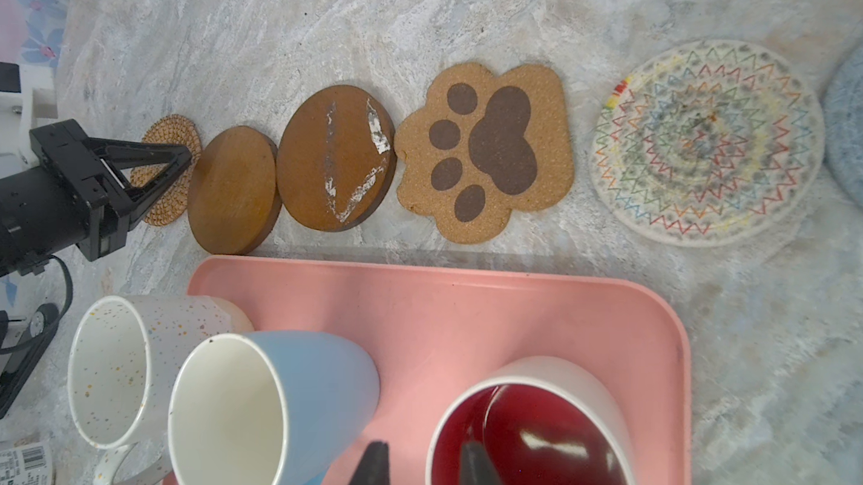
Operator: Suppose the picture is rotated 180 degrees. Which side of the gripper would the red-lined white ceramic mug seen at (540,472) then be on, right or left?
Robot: left
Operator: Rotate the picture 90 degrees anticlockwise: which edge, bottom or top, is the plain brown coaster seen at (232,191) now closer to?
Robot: bottom
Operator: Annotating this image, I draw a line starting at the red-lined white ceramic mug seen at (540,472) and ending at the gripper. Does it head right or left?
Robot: left
